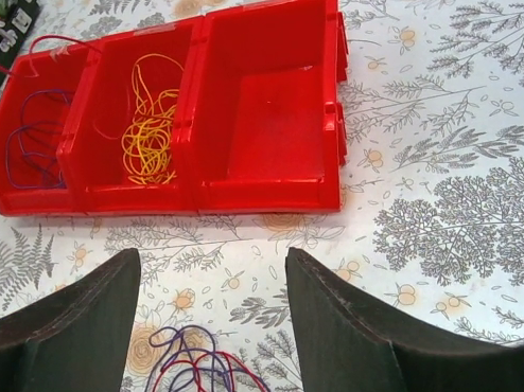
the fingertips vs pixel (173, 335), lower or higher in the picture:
higher
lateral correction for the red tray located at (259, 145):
right
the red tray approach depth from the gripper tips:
217 mm
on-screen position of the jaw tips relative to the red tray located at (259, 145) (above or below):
below
